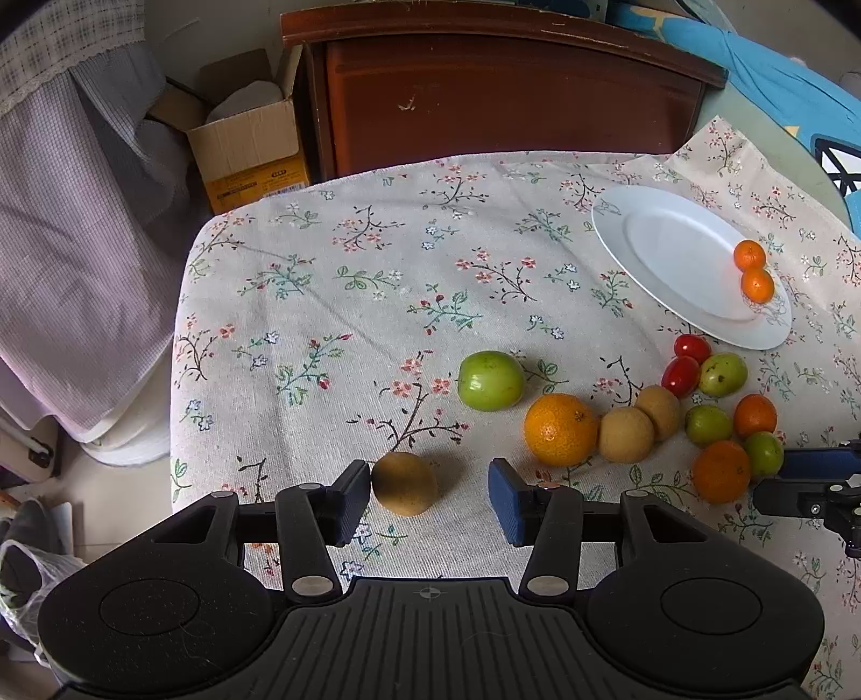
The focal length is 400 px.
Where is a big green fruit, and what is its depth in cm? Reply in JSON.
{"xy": [491, 380], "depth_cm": 18.2}
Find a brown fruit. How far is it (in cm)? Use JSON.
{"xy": [405, 483], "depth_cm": 15.3}
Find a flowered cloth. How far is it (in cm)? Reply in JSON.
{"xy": [323, 280], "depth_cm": 25.3}
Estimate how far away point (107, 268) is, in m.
0.31
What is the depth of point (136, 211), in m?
0.32
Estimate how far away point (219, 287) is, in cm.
24.4
